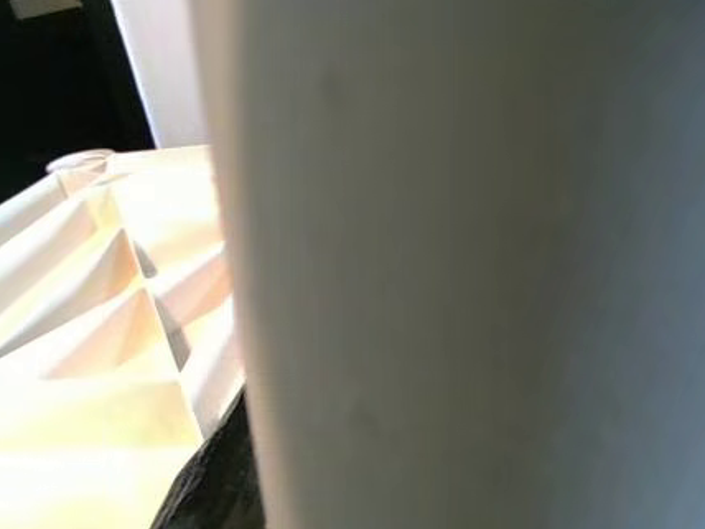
Query: From the camera's point of view, is pixel 81,348 more than 200 mm away?
Result: Yes
Query: Pick the nearer of pixel 630,257 and pixel 73,299.
Result: Pixel 630,257
Query: Is pixel 94,299 farther from the camera than pixel 280,411, or is it the other way around?
Result: Pixel 94,299
